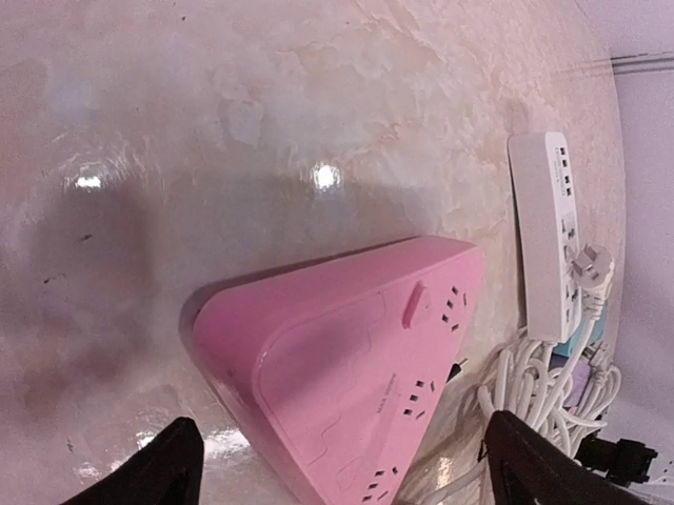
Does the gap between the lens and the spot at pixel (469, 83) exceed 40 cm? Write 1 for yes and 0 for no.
0
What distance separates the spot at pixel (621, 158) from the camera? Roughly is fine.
approximately 55 cm
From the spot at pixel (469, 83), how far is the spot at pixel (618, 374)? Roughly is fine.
approximately 39 cm
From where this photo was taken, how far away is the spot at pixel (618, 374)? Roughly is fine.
approximately 35 cm
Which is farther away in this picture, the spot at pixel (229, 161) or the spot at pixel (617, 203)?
the spot at pixel (617, 203)
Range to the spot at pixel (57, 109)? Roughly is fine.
approximately 9 cm
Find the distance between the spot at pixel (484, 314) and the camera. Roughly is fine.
approximately 23 cm
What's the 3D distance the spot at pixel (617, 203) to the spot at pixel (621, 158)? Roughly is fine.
approximately 11 cm
